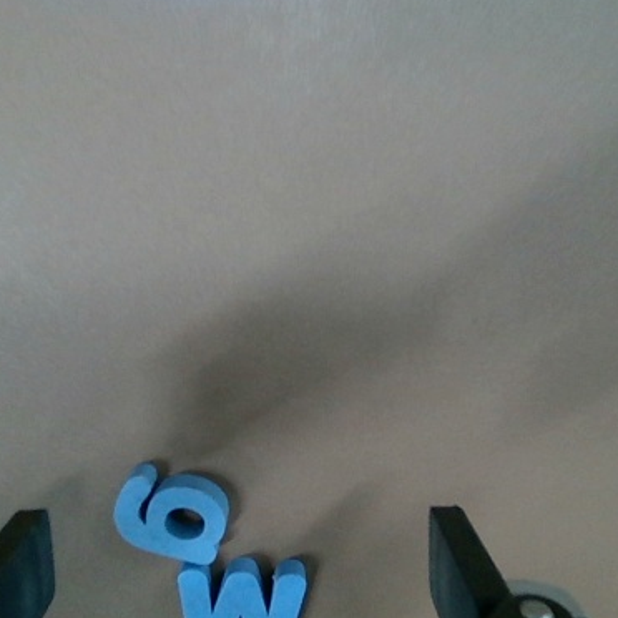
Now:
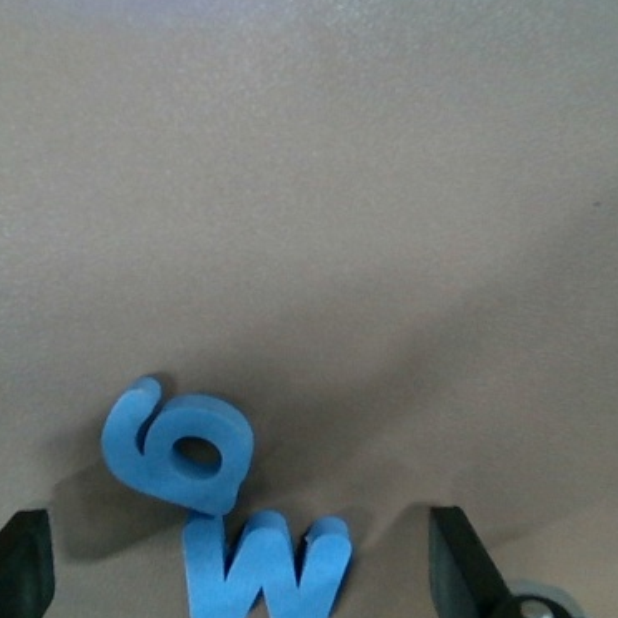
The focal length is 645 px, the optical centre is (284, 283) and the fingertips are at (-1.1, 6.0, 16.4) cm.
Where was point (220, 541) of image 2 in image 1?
[207, 583]
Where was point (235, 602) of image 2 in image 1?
out of view
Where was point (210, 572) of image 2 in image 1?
[200, 607]
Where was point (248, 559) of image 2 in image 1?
[228, 596]
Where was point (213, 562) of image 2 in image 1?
[202, 599]
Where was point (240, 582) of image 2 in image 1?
[223, 613]
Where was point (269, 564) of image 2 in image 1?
[245, 599]
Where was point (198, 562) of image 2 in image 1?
[191, 599]
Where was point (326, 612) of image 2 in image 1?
out of view
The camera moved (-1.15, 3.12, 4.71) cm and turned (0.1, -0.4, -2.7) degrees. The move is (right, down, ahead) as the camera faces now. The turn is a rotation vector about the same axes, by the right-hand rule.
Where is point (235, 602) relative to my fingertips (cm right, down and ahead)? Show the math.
Same point in image 1: out of view, so can't triangulate
Estimated depth ≈ 14.8 cm
Right of the camera = (x - centre x) × depth / focal length = (235 - 284) × 14.8 / 645 = -1.1 cm
Down from the camera = (y - centre y) × depth / focal length = (602 - 283) × 14.8 / 645 = 7.3 cm
From the fingertips = (right, down, depth) - fingertips = (-1.1, 7.3, 14.8) - (-1.1, 6.0, 16.4) = (0.0, 1.3, -1.6) cm
Between the fingers? maybe
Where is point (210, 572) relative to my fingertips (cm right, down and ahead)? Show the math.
Same point in image 1: (200, 607)
Lens distortion: small
Without the rotation = (200, 607) rotated by (-0.1, 0.4, 2.7) degrees = (189, 604)
Shift in y = 604 - 572 = 32 px
Pixels from centre = 604 - 283 = 321 px
Depth = (focal length × move down - pixels from centre × move ahead) / shift = (645 × 3.12 - 321 × 4.71) / 32 = (2012.4 - 1511.91) / 32 = 500.49 / 32 = 15.6 cm
Right of the camera = (x - centre x) × depth / focal length = (210 - 284) × 15.6 / 645 = -1.8 cm
Down from the camera = (y - centre y) × depth / focal length = (572 - 283) × 15.6 / 645 = 7.0 cm
From the fingertips = (right, down, depth) - fingertips = (-1.8, 7.0, 15.6) - (-1.1, 6.0, 16.4) = (-0.7, 1.0, -0.8) cm
Between the fingers? yes
